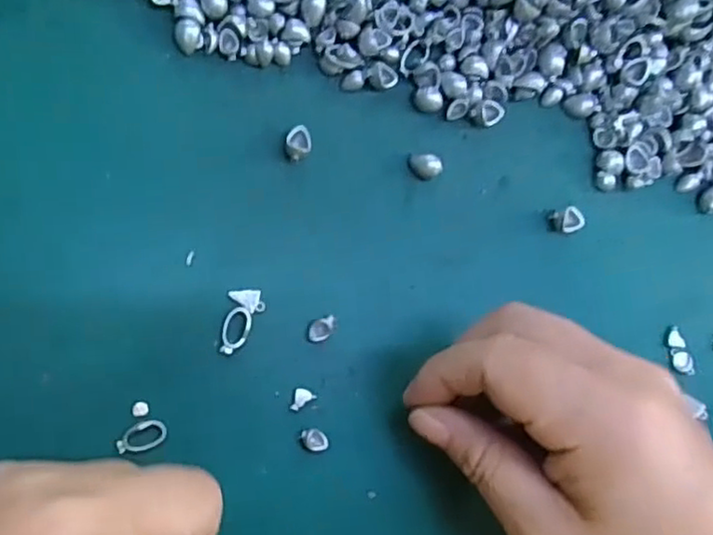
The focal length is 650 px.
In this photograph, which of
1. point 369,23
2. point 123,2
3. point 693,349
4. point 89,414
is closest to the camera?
point 89,414

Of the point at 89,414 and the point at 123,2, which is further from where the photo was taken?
the point at 123,2

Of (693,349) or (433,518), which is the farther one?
(693,349)

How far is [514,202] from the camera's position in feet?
0.93

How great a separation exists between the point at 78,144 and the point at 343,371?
130 millimetres

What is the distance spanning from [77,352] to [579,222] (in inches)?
8.09

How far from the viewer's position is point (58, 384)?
0.22 metres

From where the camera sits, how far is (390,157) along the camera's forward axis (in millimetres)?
268

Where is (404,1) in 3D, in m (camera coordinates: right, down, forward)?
(0.017, -0.105, 0.272)

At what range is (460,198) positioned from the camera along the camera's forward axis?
0.28 m

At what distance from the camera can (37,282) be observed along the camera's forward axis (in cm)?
22.1

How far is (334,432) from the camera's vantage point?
24.5cm

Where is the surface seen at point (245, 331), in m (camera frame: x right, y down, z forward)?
(-0.042, 0.024, 0.238)

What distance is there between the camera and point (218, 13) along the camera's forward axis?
245 millimetres

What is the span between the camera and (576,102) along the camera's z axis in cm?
29.4

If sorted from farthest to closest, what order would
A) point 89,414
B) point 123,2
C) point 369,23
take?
point 369,23
point 123,2
point 89,414

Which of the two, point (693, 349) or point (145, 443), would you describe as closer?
point (145, 443)

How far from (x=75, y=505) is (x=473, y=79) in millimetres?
221

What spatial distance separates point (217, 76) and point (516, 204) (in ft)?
0.43

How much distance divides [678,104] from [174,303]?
228mm

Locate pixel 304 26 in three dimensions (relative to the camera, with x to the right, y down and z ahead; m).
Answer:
(-0.022, -0.093, 0.258)

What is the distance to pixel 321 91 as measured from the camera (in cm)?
26.2

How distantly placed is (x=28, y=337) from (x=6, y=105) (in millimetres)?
84
